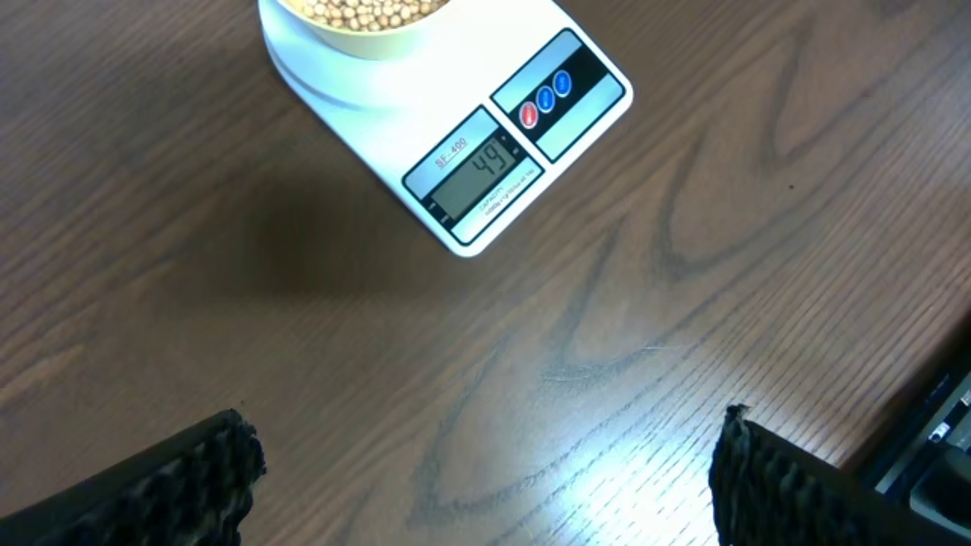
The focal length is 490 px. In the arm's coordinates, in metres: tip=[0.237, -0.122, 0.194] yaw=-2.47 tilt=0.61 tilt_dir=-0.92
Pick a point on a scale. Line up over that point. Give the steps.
Scale: at (474, 116)
Going straight down, the gripper lands at: (482, 381)
Error right in the picture ≈ -0.006 m
Error up in the picture ≈ 0.156 m
Picture right, in the arm's axes = (cos(yaw), sin(yaw)) = (cos(-2.47), sin(-2.47)) = (-0.783, -0.622)
Picture up, in the arm's axes = (-sin(yaw), cos(yaw)) = (0.622, -0.783)
Move = error right * picture right + error up * picture up = -0.006 * (-0.783, -0.622) + 0.156 * (0.622, -0.783) = (0.102, -0.118) m
Target = tip + move = (0.237, -0.122) + (0.102, -0.118) = (0.339, -0.240) m
Length of the move = sqrt(0.102^2 + (-0.118)^2) = 0.156 m
Lined up before moving (within 0.02 m)? 0.156 >= 0.02, so no
